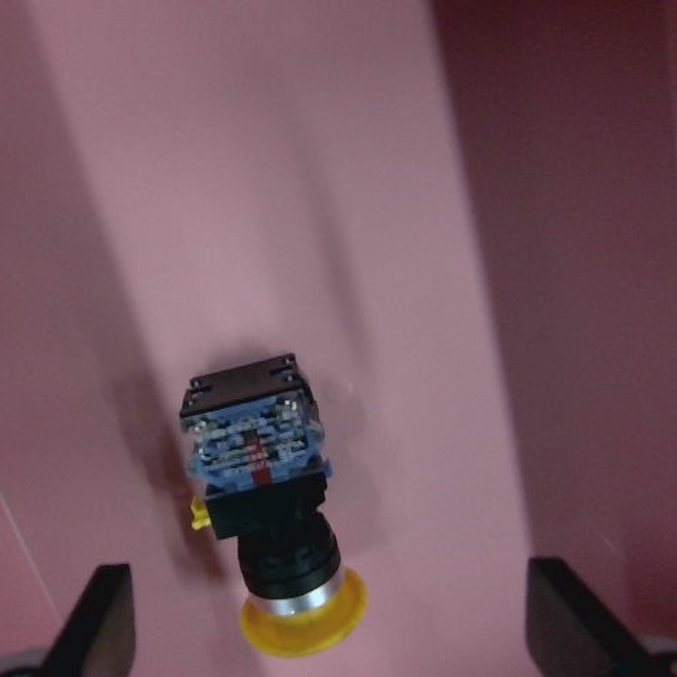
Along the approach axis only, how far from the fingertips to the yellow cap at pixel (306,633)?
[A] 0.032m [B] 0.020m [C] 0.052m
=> [B]
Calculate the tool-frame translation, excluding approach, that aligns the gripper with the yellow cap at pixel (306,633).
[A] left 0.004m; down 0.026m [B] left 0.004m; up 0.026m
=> [A]
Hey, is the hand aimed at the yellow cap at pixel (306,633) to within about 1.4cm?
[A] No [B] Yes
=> [A]
